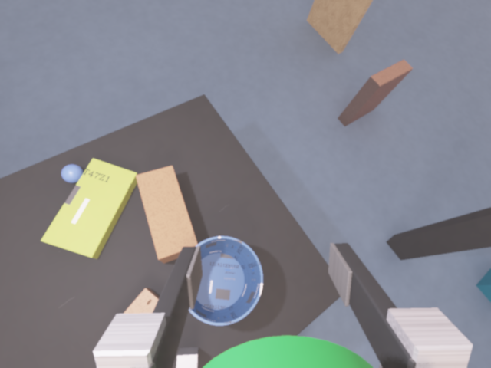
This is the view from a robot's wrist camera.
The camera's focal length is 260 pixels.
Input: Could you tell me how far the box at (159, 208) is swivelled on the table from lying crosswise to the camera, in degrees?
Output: 68
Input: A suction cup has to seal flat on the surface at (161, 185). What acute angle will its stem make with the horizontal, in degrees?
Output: 90
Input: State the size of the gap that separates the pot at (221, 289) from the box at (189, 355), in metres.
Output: 0.054
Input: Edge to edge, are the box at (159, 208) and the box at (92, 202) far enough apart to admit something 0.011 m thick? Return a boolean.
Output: true
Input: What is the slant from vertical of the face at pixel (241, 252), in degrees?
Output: 5
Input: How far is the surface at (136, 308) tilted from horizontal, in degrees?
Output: 0
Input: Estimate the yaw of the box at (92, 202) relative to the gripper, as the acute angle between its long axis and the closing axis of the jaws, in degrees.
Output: 72
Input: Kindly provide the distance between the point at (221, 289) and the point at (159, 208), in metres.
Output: 0.207
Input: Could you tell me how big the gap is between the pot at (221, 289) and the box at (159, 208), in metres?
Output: 0.005
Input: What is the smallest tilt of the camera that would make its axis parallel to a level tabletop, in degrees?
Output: 66
